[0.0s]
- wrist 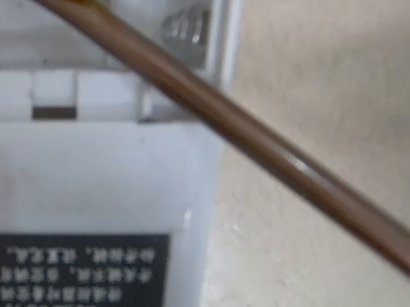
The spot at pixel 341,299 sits eleven centimetres from the camera.
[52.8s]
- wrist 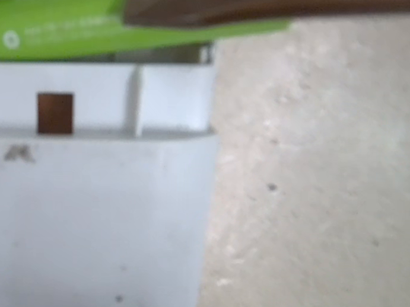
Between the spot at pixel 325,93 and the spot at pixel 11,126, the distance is six centimetres.
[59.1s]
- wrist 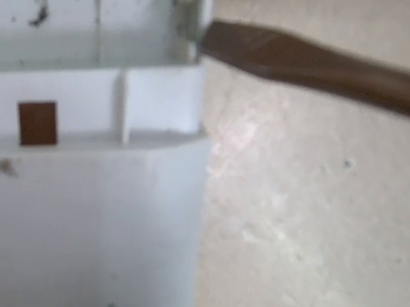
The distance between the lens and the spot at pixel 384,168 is ten centimetres.
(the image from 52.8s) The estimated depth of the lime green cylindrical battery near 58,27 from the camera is six centimetres.
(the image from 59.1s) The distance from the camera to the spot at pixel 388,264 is eleven centimetres.
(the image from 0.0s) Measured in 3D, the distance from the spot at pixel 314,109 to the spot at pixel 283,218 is two centimetres.
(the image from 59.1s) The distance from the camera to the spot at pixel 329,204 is ten centimetres.
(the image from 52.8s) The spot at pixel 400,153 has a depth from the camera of nine centimetres.
